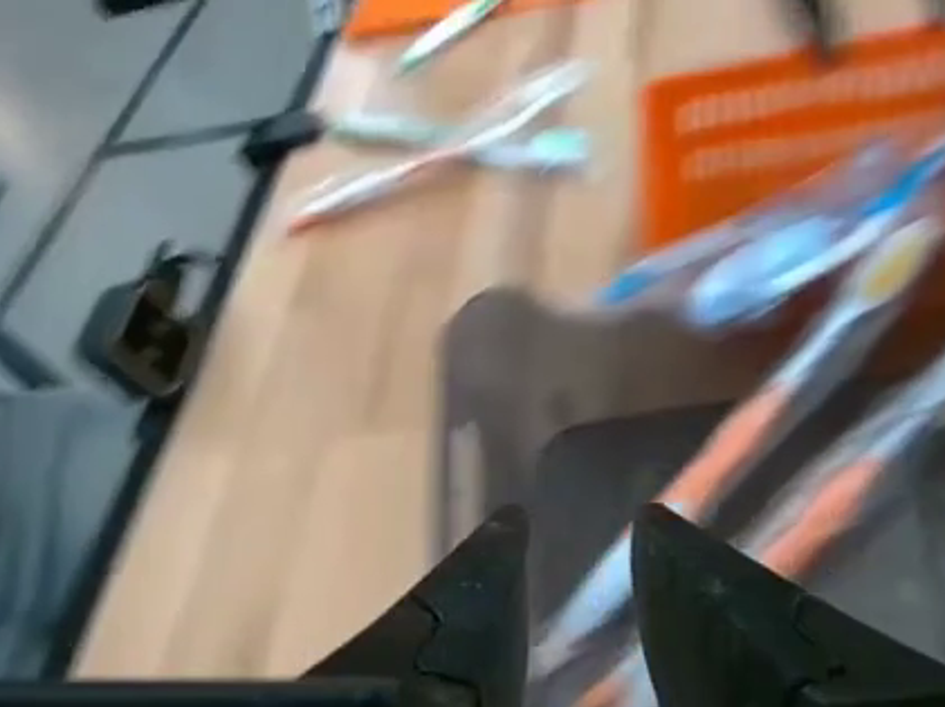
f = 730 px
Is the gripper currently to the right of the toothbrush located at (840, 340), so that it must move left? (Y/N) N
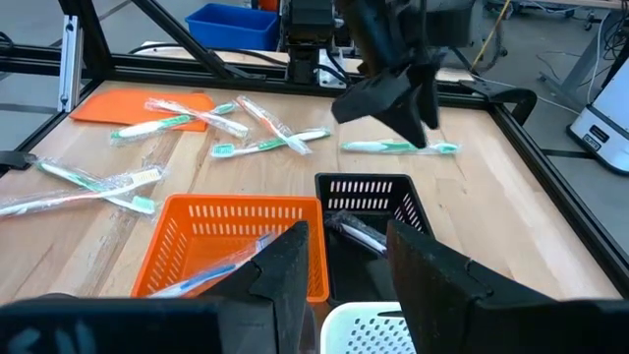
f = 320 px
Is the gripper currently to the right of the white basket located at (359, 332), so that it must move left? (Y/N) N
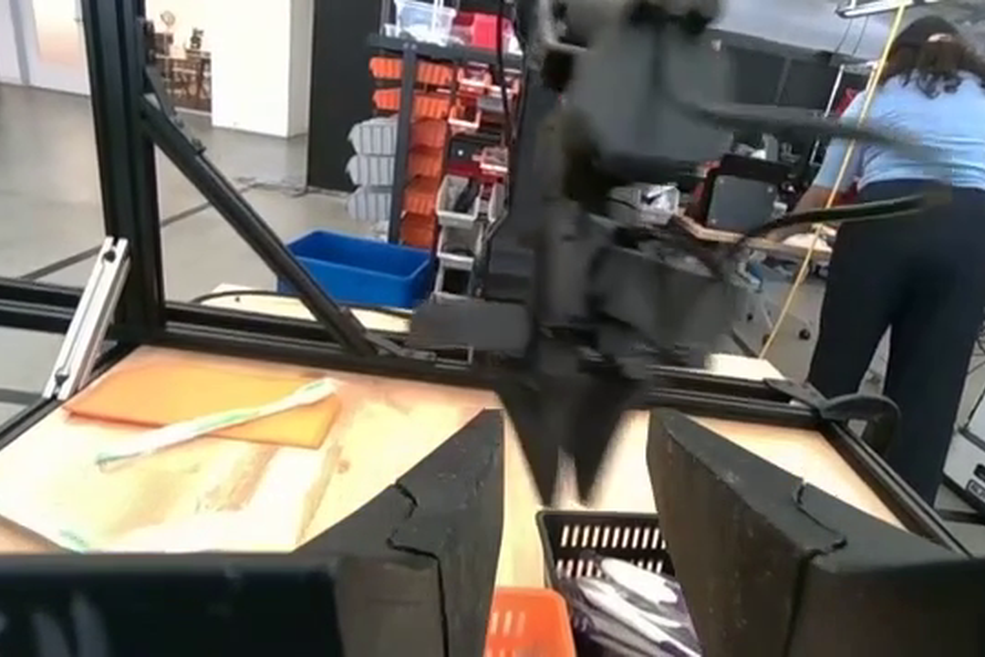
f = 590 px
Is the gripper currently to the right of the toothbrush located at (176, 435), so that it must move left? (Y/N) Y
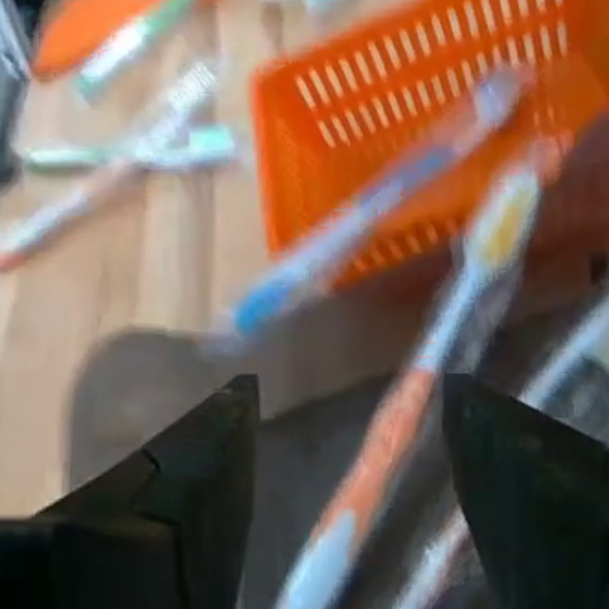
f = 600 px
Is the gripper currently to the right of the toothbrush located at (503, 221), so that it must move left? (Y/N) N
